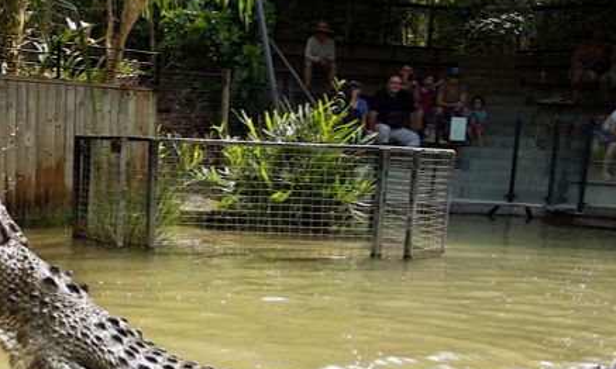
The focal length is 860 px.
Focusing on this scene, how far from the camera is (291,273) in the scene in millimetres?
6527

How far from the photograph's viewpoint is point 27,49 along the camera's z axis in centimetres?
912

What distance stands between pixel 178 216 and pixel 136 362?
442 cm

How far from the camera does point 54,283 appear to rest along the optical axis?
2.98 metres

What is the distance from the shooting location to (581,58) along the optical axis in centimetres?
1622

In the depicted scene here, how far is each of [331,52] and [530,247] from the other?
22.2 feet

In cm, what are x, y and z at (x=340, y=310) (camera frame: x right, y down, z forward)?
(20, 79, 530)

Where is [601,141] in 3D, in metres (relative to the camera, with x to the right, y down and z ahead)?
(4.10, -0.59, 12.27)

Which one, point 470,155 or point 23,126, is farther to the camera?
point 470,155

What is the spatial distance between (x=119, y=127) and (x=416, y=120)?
5.25 m

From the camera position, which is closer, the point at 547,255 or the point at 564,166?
the point at 547,255

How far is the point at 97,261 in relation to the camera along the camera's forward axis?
6.40 meters

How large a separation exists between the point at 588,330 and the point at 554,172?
313 inches

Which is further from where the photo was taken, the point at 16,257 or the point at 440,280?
the point at 440,280

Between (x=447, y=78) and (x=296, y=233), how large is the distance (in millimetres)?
7814

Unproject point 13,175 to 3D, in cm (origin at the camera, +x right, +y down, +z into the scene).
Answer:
(-291, -9, 837)

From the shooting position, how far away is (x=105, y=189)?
7143 mm

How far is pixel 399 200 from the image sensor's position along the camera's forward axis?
7536 mm

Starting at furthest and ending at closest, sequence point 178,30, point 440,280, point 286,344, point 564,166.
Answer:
point 178,30 > point 564,166 > point 440,280 > point 286,344

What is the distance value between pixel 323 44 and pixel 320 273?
8976mm

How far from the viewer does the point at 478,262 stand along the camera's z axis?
7.72 m

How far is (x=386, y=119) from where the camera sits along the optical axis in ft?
41.7

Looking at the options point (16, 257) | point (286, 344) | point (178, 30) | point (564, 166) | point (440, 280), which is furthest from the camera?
point (178, 30)
